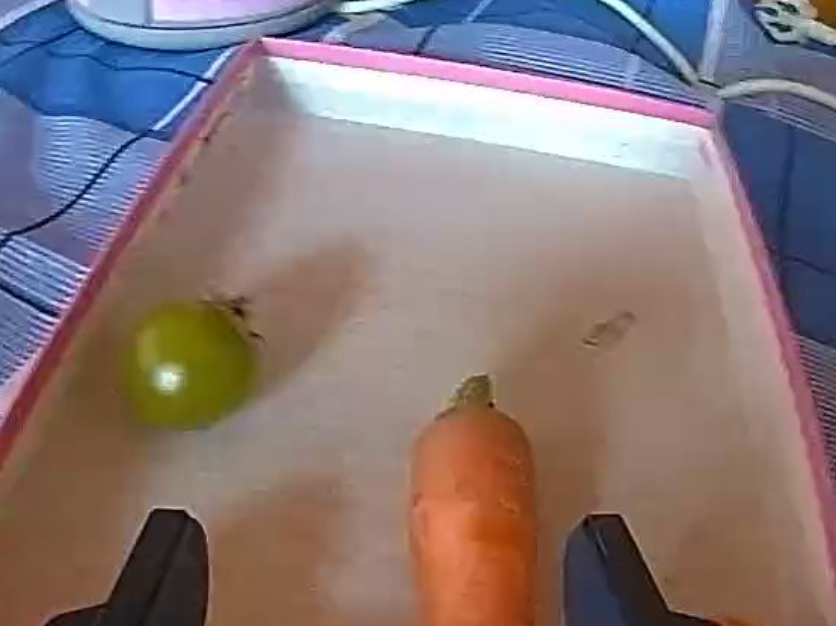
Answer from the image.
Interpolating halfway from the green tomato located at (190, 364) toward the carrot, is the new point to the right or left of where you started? right
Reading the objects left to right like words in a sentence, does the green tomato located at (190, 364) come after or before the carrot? before
